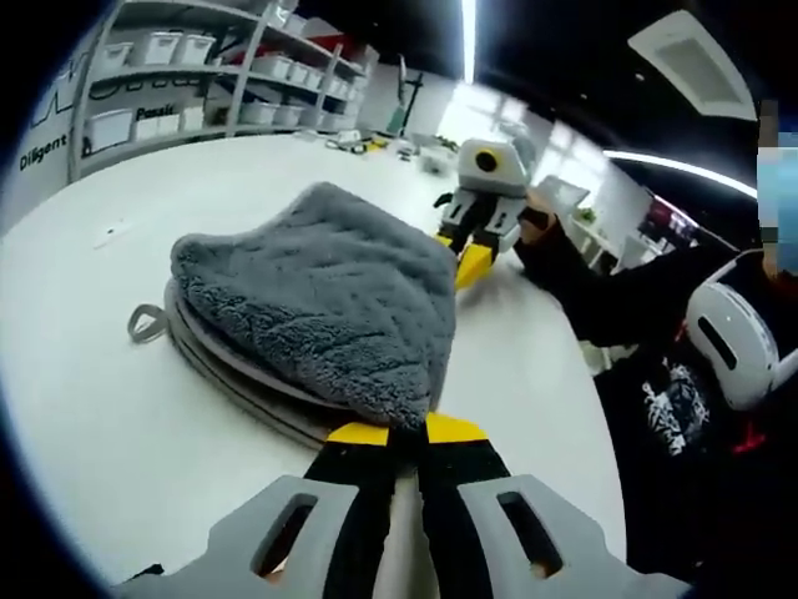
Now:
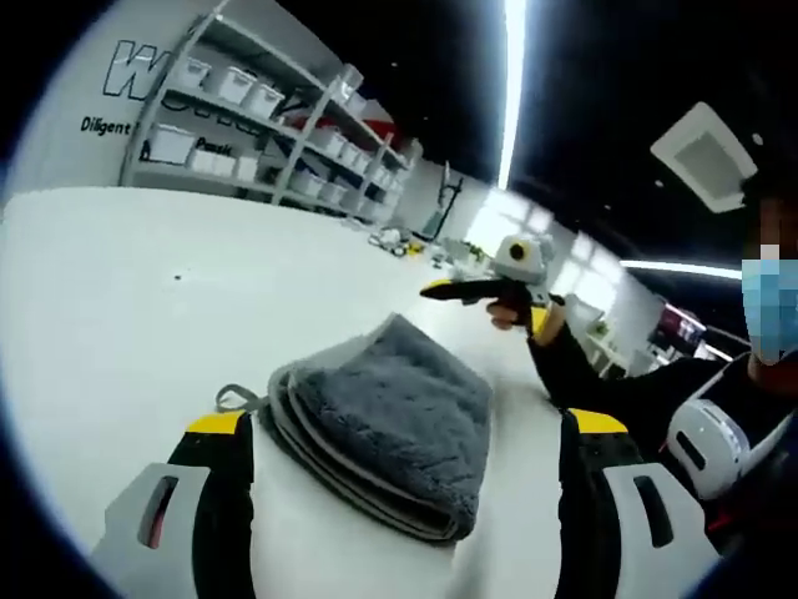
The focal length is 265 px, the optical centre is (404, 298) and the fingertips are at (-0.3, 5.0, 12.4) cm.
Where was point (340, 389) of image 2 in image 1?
[227, 266]
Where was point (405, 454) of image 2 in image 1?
[292, 331]
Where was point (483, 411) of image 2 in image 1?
[440, 278]
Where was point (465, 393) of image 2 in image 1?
[411, 257]
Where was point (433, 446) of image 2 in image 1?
[343, 317]
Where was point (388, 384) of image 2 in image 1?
[296, 252]
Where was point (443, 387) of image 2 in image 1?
[378, 250]
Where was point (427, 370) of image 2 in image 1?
[357, 234]
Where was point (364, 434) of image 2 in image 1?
[236, 310]
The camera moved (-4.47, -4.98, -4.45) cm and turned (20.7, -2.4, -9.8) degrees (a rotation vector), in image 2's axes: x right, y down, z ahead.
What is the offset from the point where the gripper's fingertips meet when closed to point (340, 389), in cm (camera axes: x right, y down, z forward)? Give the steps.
In image 1: (227, 266)
Lens distortion: too large to triangulate
Depth by eye ≈ 16.2 cm
Right of the camera ≈ -4.1 cm
Down from the camera ≈ 5.9 cm
Offset = (right, down, depth) − fingertips = (-4.1, 5.9, 16.2) − (-0.3, 5.0, 12.4) = (-3.8, 0.9, 3.8) cm
If I closed now, would that point be between the fingertips? no
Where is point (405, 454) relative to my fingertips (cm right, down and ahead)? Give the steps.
In image 1: (292, 331)
Lens distortion: noticeable, but triangulation still works here
Corrected for the turn = (292, 331) rotated by (-20.7, 2.4, 9.8) degrees = (281, 414)
Shift in x = 281 − 405 = -124 px
Pixels from centre = 281 − 404 = -123 px
Depth = (focal length × move right − pixels from centre × move ahead) ÷ shift = (265 × (-4.47) − (-123) × (-4.45)) ÷ (-124) = (-1184.55 − 547.35) ÷ (-124) = -1731.9 ÷ (-124) = 14.0 cm
Right of the camera ≈ 0.1 cm
Down from the camera ≈ 9.4 cm
Offset = (right, down, depth) − fingertips = (0.1, 9.4, 14.0) − (-0.3, 5.0, 12.4) = (0.4, 4.4, 1.6) cm
If I closed now, would that point be between the fingertips? no
